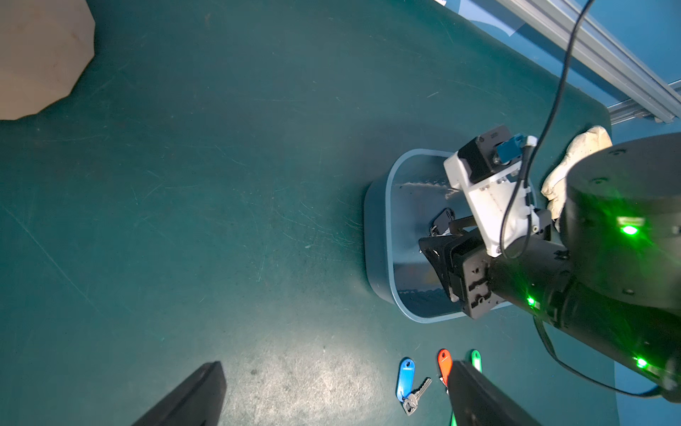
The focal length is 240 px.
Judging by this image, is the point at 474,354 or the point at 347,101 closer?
the point at 347,101

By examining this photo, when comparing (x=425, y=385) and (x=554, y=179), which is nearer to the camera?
(x=425, y=385)

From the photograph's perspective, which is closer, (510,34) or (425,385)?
(425,385)

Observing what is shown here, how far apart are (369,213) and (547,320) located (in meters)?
0.16

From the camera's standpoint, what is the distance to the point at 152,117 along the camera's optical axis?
20.5 cm

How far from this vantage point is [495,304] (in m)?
0.22

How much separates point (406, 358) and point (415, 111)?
0.30 m

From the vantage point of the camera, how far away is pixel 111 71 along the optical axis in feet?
0.64

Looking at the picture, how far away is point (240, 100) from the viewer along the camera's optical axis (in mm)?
234

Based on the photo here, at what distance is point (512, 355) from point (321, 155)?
425mm

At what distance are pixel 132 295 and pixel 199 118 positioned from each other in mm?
153

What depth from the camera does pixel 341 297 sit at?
26.9 cm

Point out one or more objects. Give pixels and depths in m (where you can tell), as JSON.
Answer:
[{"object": "dark-tag key", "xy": [442, 219]}, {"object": "box", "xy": [387, 206], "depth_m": 0.219}]

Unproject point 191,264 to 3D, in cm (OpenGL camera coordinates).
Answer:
(-13.0, -3.4, -21.2)

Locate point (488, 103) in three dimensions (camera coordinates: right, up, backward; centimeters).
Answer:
(24.5, 18.3, -38.5)

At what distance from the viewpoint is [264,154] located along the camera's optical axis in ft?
0.79

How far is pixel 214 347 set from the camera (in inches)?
8.55

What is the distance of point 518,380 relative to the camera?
391 mm
